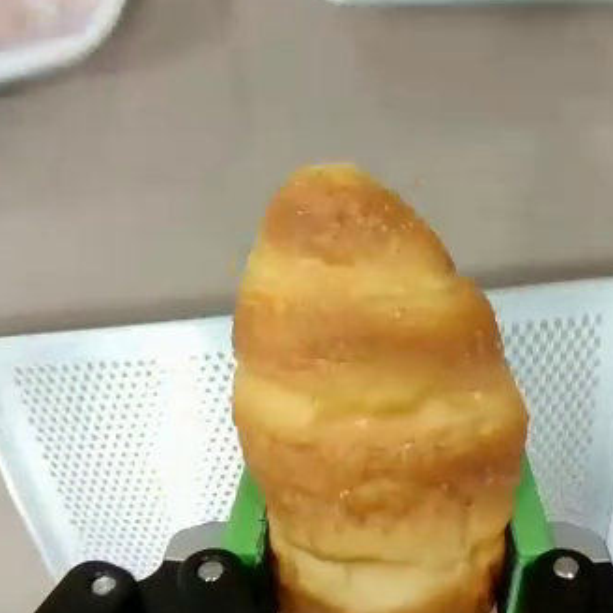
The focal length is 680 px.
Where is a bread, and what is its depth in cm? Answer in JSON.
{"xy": [378, 412], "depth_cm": 10.2}
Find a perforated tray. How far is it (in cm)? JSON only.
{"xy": [109, 427], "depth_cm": 38.1}
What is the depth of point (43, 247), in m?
0.335
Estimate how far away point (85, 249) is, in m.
0.338
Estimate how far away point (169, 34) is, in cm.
29.7
